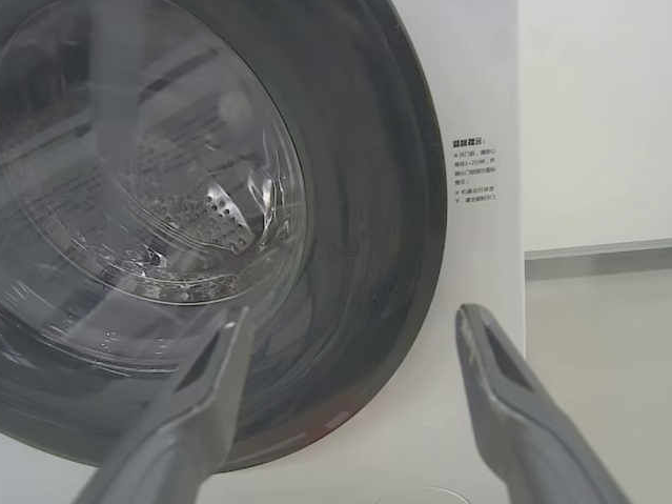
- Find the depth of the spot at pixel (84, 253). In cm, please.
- 46.3 cm
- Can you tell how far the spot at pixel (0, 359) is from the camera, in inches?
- 18.0 in
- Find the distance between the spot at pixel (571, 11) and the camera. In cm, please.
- 85.5 cm
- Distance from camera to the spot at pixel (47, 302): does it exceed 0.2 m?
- yes
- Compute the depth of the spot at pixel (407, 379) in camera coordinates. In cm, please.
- 44.5 cm
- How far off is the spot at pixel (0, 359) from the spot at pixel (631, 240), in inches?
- 40.9 in
